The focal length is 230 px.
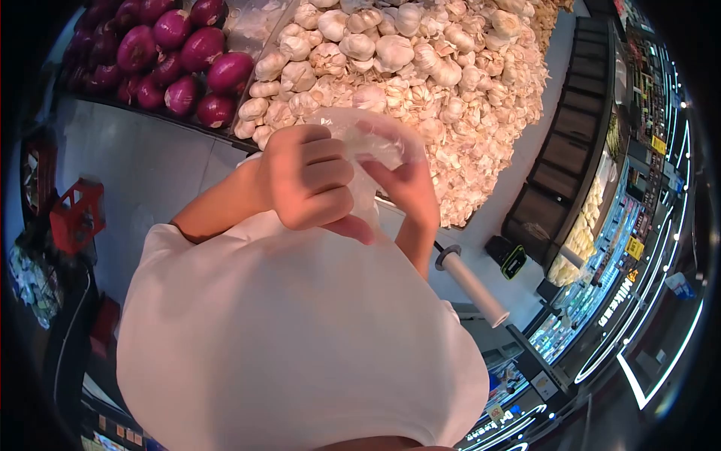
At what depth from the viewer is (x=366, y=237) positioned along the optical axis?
0.613 ft

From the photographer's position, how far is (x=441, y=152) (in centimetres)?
48.2

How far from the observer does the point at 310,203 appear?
166 millimetres

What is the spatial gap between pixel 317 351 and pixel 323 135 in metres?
0.173

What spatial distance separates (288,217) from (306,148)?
0.055 metres

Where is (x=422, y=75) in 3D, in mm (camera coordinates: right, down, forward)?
(112, -273, 344)

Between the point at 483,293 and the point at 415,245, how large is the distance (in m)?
0.417

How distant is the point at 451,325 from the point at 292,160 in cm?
25.6

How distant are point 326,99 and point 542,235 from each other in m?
2.519

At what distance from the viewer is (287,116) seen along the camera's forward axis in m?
0.377

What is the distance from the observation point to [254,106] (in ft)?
1.130

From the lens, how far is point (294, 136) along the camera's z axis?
0.164 metres

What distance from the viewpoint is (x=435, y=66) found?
0.954 ft

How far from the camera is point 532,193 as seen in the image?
211.5 cm

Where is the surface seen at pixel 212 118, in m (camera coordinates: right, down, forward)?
(-0.280, -0.204, 0.337)

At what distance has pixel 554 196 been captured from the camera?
1860 mm

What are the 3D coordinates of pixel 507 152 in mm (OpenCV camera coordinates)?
(462, -230, 594)
